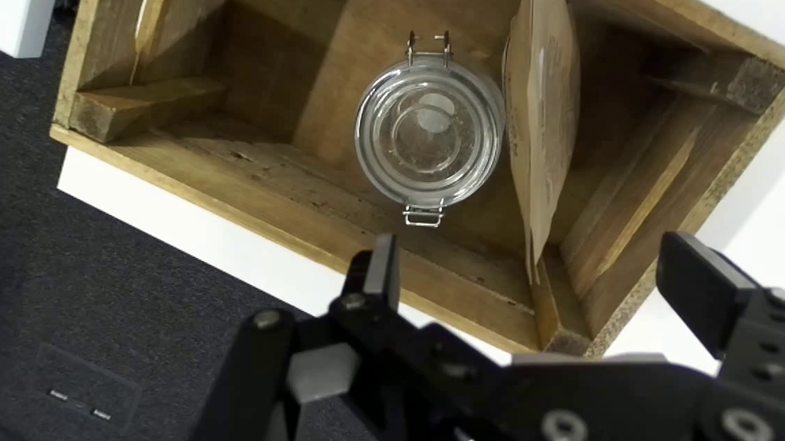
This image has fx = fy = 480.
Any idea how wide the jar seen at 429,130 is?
roughly 0.096 m
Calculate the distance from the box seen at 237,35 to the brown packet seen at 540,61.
Close to 0.288 m.
